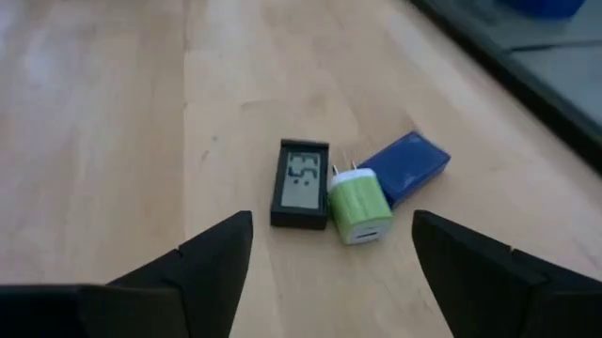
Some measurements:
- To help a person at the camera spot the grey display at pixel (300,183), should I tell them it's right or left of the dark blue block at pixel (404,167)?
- left
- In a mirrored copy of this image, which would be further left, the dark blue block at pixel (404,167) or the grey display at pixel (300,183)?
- the dark blue block
